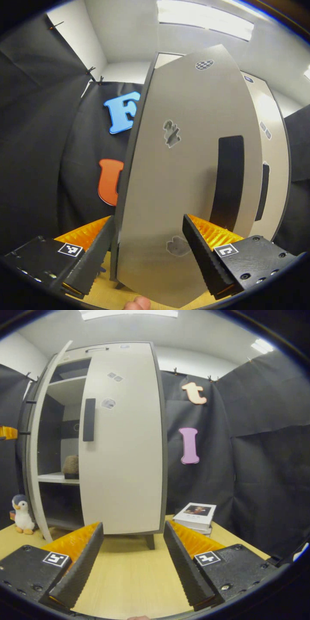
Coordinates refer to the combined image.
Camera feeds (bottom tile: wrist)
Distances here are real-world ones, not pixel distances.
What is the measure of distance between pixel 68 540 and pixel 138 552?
1.408 feet

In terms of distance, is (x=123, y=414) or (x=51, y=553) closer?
(x=51, y=553)

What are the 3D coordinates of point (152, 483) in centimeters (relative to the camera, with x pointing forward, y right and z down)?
(40.7, -0.6, 6.3)

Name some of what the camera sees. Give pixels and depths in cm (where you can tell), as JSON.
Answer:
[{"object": "tall pale-grey shoe cabinet", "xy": [112, 357]}, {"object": "light wooden table", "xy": [130, 577]}, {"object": "little plush penguin", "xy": [20, 514], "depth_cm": 34.4}]

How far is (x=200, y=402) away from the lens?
1015mm

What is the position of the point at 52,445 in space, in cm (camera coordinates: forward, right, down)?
(53.5, -49.5, -11.4)

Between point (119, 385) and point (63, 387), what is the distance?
0.939 ft

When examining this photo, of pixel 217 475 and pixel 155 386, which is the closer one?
pixel 155 386

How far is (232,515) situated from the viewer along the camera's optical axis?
3.501 ft

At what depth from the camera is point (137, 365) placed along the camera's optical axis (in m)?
0.39

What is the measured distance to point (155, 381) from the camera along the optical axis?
16.28 inches

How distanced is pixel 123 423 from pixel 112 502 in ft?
0.88

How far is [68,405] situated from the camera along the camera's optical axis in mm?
617

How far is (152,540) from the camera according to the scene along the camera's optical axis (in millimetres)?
428

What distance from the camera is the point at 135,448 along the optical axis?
395 mm

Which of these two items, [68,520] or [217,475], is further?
[217,475]

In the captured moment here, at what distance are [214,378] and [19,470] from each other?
188.3cm

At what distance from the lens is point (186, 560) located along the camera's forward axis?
2.84 inches
